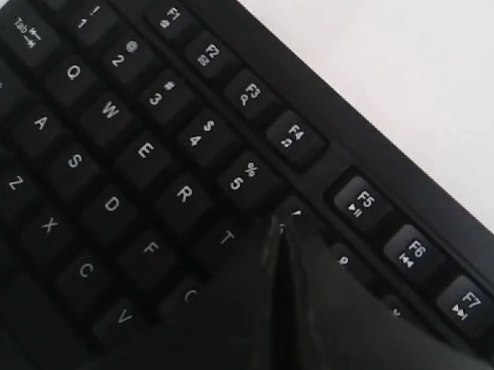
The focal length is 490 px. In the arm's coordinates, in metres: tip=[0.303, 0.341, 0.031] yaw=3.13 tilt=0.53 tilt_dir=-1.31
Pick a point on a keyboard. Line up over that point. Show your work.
Keyboard: pixel (137, 119)
Spot straight below the gripper: (290, 267)
Error right in the image ~ -0.051 m
Error up in the image ~ 0.044 m
Image right, in the arm's axes = (cos(yaw), sin(yaw)) = (cos(3.13), sin(3.13)) = (-1.000, 0.012)
Image up, in the arm's axes = (-sin(yaw), cos(yaw)) = (-0.012, -1.000)
Move = error right * image right + error up * image up = -0.051 * (-1.000, 0.012) + 0.044 * (-0.012, -1.000) = (0.050, -0.045) m
Target = tip + move = (0.303, 0.341) + (0.050, -0.045) = (0.353, 0.296) m
Length of the move = sqrt(0.050**2 + (-0.045)**2) = 0.067 m
Lined up before the move (within 0.02 m)? 0.067 >= 0.02, so no
